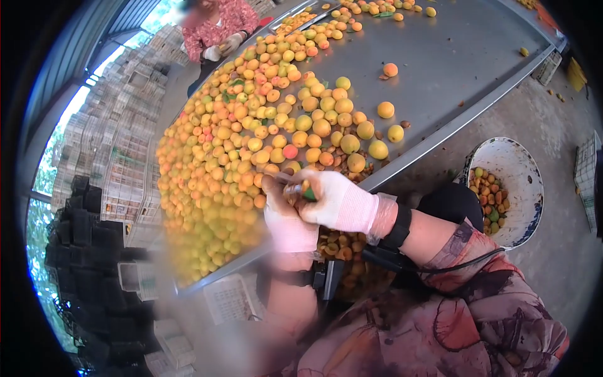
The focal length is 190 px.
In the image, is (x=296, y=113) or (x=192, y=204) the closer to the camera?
(x=296, y=113)

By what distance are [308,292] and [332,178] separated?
0.180 meters

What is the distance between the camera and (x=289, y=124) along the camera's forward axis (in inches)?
20.25

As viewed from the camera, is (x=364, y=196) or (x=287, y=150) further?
(x=287, y=150)

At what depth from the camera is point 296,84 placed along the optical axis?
1.932 ft

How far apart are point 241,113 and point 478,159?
81.2 centimetres

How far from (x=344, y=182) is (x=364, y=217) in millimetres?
54

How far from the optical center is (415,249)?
231 mm

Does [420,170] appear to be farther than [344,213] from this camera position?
Yes

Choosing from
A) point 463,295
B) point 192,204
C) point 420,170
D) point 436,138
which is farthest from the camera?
point 420,170

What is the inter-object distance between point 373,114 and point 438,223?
34.0cm

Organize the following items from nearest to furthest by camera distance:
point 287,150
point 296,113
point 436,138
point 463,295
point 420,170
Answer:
point 463,295 < point 436,138 < point 287,150 < point 296,113 < point 420,170

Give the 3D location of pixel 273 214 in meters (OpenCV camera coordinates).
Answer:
(-0.060, 0.028, 0.271)

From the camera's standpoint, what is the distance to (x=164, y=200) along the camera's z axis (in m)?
0.693

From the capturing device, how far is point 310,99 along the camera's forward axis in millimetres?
503

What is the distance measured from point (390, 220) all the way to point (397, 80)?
41.7 centimetres

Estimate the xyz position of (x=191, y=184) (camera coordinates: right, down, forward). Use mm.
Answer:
(-466, -38, 625)

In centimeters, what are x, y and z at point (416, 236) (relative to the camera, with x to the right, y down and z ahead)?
(13.5, 5.6, 23.0)

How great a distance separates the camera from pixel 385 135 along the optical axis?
0.427 metres

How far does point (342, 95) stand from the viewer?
468 mm

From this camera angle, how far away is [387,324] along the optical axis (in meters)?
0.227

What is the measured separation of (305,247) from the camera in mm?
273

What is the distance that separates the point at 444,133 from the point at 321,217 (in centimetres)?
31.8
